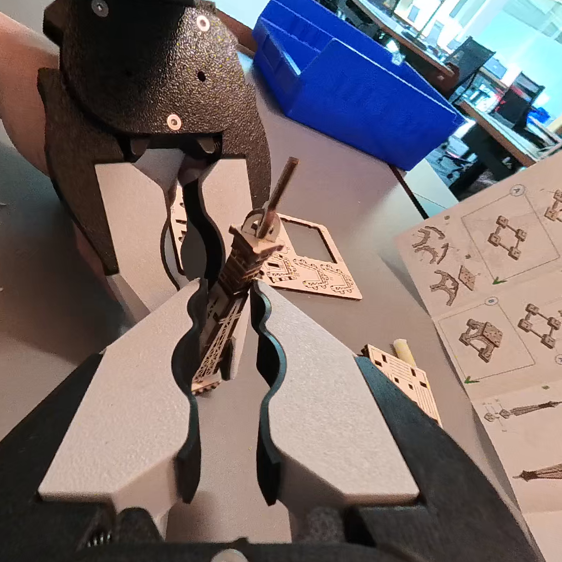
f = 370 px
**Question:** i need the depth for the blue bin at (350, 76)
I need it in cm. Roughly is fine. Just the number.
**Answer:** 52

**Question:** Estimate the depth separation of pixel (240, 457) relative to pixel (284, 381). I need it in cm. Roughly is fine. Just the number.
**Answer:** 8

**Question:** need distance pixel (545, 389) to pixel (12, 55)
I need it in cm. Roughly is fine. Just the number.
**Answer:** 39

